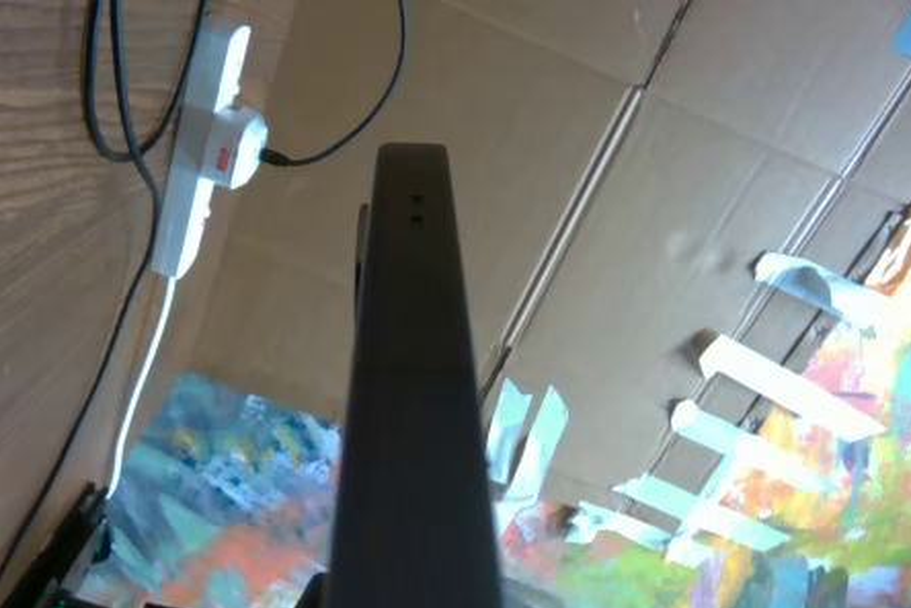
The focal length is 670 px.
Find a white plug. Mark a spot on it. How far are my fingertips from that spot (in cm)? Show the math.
Where the fingertips would meet: at (354, 607), depth ≈ 9.5 cm
White plug: at (220, 132), depth ≈ 47.9 cm
Ahead = object depth − fingertip depth = 47.9 − 9.5 = 38.4 cm
Right of the fingertips ≈ -10.0 cm
Down from the fingertips ≈ -20.5 cm
Total distance = √(ahead² + right² + down²) = √(38.4² + (-10.0)² + (-20.5)²) = 44.7 cm
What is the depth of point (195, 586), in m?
1.245
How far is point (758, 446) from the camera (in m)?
1.101
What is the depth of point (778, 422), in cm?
107.9
